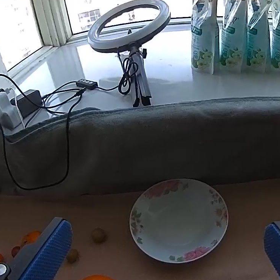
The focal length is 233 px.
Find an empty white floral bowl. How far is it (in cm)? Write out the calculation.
Location: (178, 220)
Edges: (129, 221), (228, 221)
Size in pixels = 228 - 129 = 99 px
True size ≈ 17.7 cm
Depth = focal length × true size / size in pixels = 233 × 17.7 / 99 = 41.7 cm
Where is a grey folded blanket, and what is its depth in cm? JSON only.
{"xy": [165, 140], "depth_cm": 38.0}
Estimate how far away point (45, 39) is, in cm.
89.4
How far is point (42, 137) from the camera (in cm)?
38.1
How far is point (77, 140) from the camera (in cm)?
38.9
